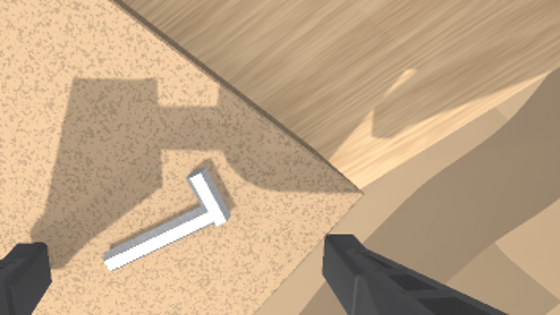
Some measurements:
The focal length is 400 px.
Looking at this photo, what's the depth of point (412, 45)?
Around 208 mm
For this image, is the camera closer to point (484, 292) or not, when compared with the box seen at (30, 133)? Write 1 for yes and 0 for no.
0
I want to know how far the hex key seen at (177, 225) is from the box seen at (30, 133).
Around 56 mm
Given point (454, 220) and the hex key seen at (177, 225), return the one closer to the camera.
The hex key seen at (177, 225)
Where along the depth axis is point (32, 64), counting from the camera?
Around 112 mm
